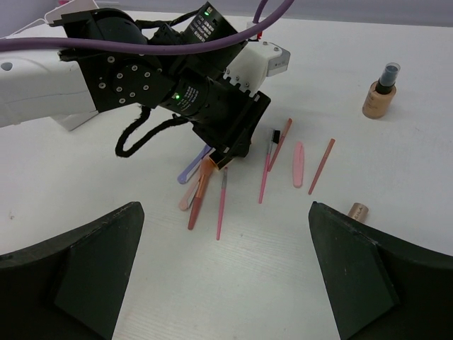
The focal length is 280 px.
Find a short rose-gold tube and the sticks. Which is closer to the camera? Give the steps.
Short rose-gold tube: pixel (356, 211), depth: about 37.7 cm
Sticks: pixel (221, 202), depth: about 43.4 cm
Comparison: 37.7 < 43.4
Closer: short rose-gold tube
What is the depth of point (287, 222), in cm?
40.5
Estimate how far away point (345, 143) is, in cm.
44.3
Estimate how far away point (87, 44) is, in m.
0.215
